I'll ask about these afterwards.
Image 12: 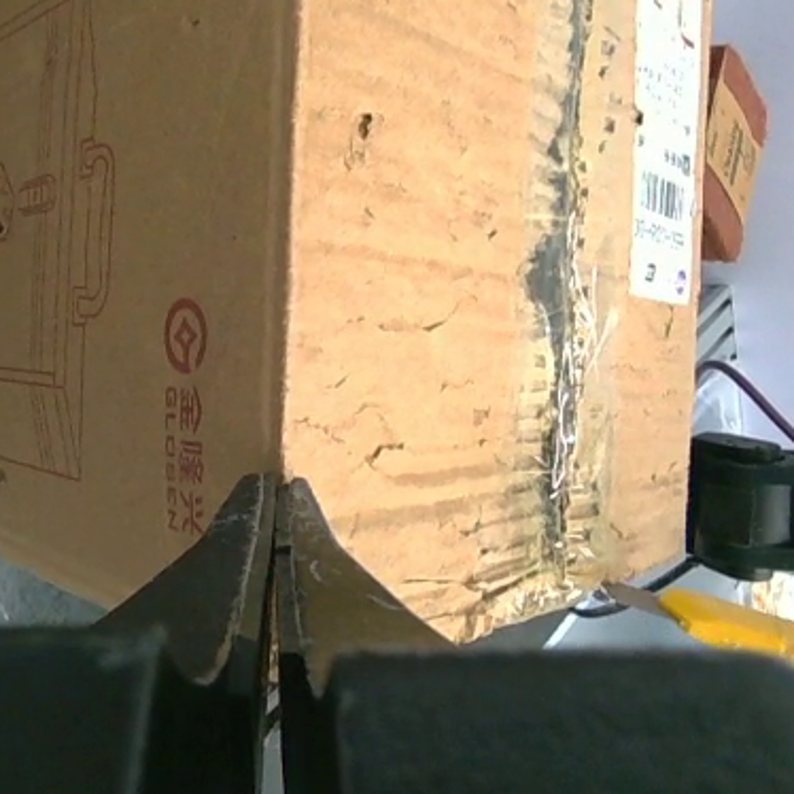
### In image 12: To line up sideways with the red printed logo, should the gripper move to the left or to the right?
left

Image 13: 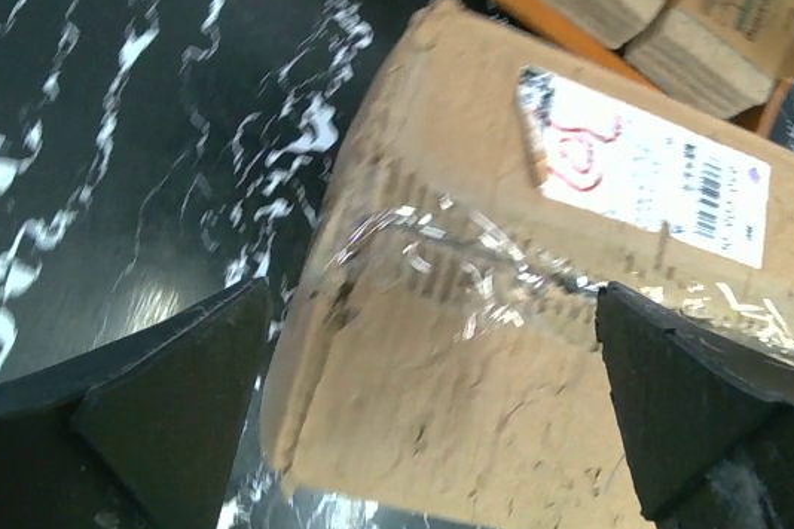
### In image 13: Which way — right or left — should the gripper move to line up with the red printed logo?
right

